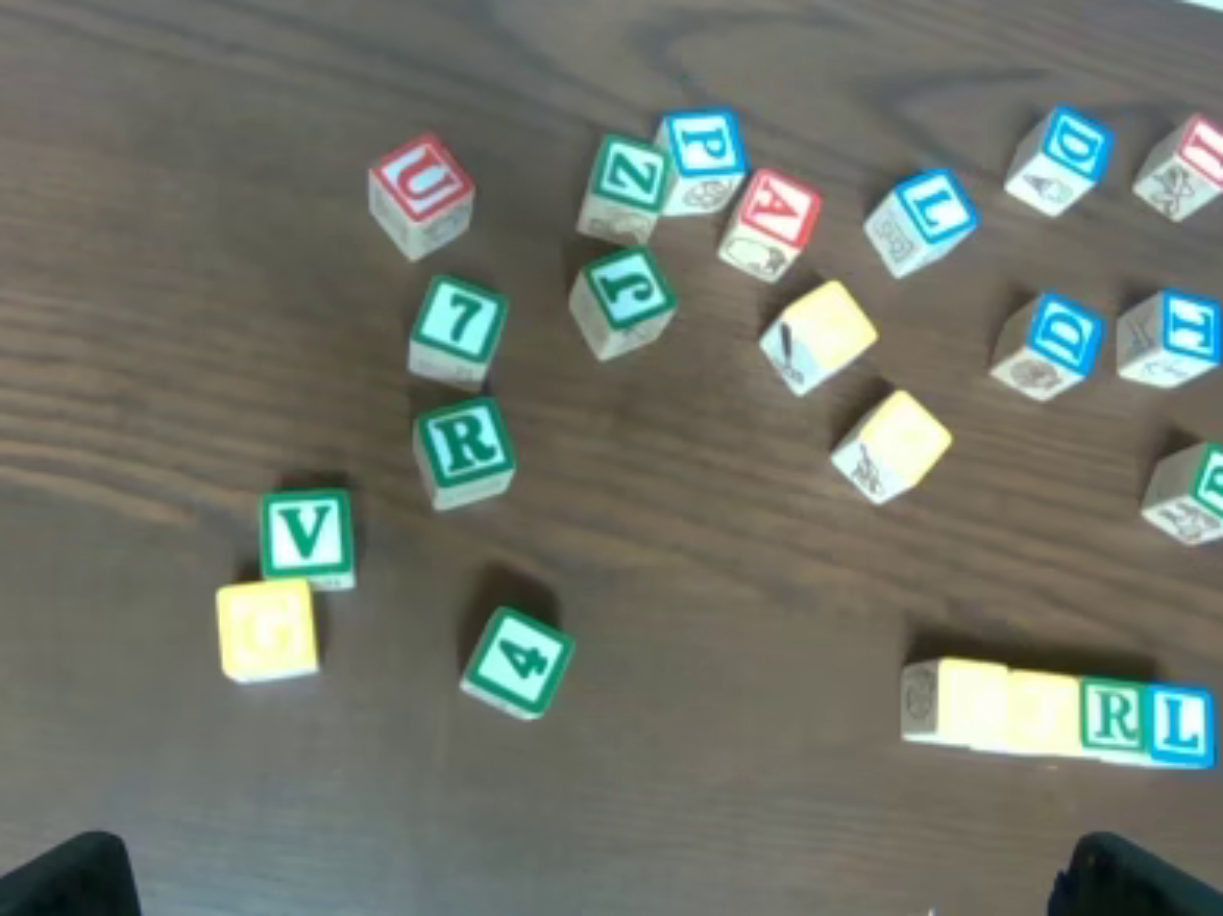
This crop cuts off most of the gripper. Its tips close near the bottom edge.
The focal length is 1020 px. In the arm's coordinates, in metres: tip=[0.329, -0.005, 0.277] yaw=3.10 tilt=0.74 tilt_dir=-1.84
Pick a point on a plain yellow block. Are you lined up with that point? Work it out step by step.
Plain yellow block: pixel (264, 608)
Going straight down, the gripper lands at: (418, 823)
Gap right in the picture ≈ -0.057 m
Gap up in the picture ≈ 0.070 m
Picture right, in the arm's axes = (cos(yaw), sin(yaw)) = (cos(3.10), sin(3.10)) = (-0.999, 0.042)
Picture up, in the arm's axes = (-sin(yaw), cos(yaw)) = (-0.042, -0.999)
Move = gap right * picture right + gap up * picture up = -0.057 * (-0.999, 0.042) + 0.070 * (-0.042, -0.999) = (0.054, -0.072) m
Target = tip + move = (0.329, -0.005) + (0.054, -0.072) = (0.383, -0.077) m
Length of the move = sqrt(0.054^2 + (-0.072)^2) = 0.090 m
Lined up (within 0.02 m)? 0.090 >= 0.02, so no
